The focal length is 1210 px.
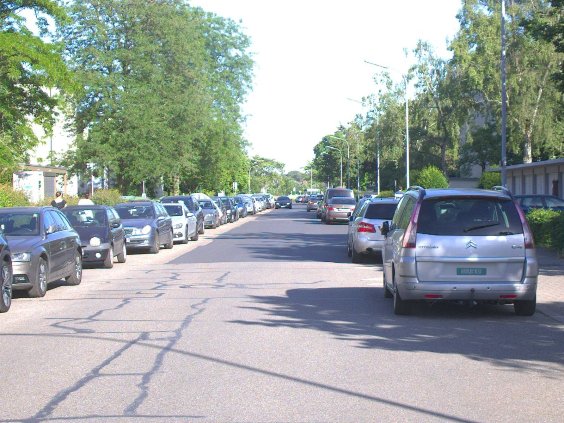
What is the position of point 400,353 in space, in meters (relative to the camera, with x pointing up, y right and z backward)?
(-1.35, 1.14, -11.57)

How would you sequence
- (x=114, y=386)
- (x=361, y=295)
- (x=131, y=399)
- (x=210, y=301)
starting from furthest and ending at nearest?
(x=361, y=295), (x=210, y=301), (x=114, y=386), (x=131, y=399)

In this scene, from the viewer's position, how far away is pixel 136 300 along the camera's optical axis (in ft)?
58.3

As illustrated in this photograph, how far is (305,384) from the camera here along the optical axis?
9622 mm

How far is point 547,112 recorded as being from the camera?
68.3 meters

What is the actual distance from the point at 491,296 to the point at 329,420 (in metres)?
6.91

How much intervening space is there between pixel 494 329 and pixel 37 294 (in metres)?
8.55

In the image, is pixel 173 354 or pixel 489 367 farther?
pixel 173 354

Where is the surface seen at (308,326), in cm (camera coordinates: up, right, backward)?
(-132, 31, -1397)

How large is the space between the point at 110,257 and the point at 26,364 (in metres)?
16.1

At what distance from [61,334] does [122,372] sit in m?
3.24

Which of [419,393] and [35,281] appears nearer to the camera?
[419,393]

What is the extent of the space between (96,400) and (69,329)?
5.02 meters

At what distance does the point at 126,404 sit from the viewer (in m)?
8.74

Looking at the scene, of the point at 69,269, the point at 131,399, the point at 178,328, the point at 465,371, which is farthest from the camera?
the point at 69,269

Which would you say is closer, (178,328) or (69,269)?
(178,328)

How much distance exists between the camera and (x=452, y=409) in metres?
8.55

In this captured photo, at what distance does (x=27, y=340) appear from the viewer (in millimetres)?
12846

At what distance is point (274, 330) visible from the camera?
13.5 m

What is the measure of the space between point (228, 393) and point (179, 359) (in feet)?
6.75

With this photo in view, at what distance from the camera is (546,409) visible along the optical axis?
8659 millimetres

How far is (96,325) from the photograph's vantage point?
46.6ft

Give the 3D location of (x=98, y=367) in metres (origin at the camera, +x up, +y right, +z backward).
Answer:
(-1.37, -1.61, -10.63)
